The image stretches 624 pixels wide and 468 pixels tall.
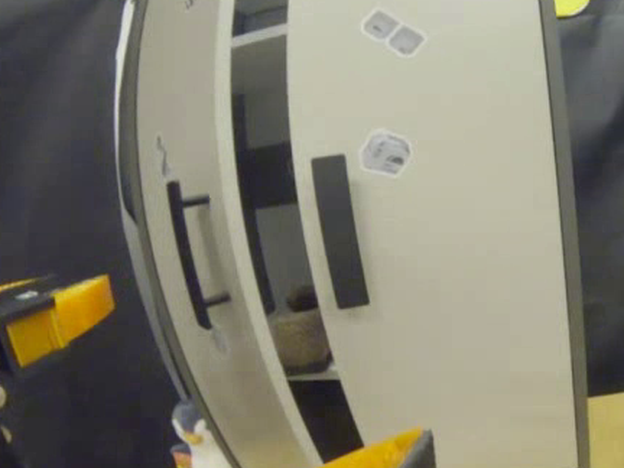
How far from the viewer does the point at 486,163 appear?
1.328ft

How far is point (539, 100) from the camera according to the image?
0.396 metres

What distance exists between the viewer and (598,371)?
861 mm

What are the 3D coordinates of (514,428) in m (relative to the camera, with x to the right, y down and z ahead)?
(0.207, 0.249, 0.435)

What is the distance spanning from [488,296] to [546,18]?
33.6 centimetres

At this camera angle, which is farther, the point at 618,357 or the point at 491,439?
the point at 618,357

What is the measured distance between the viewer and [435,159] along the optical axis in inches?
15.93

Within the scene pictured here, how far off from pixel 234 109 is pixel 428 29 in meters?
0.473

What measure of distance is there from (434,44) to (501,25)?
0.250 feet

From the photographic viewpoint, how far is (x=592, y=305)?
0.858m

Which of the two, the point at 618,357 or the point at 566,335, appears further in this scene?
the point at 618,357

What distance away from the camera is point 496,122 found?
400 mm

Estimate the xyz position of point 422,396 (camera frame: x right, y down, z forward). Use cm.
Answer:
(10.1, 18.6, 43.3)

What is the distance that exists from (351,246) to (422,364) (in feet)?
0.500

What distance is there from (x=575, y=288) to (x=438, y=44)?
318 millimetres

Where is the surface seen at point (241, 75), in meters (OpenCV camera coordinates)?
(-0.132, -0.266, 0.681)

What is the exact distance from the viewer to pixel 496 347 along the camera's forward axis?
0.425m

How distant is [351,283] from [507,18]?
0.329 m

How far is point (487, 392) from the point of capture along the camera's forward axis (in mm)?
430

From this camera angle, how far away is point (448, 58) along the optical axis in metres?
0.393
